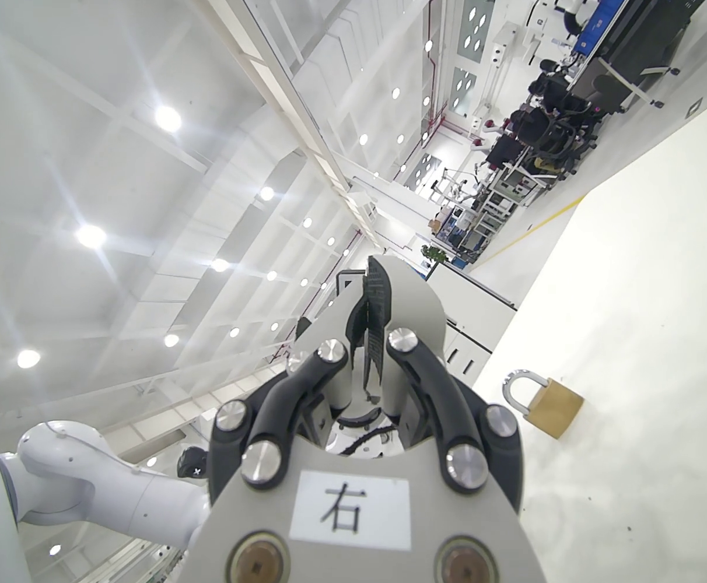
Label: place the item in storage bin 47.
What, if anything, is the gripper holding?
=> The gripper isn't holding anything.
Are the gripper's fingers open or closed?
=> Closed
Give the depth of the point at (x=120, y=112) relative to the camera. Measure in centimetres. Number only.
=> 213
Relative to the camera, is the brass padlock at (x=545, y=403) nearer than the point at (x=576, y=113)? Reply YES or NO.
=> YES
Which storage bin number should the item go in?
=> Bin 47
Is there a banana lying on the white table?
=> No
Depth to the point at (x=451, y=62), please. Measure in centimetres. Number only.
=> 555
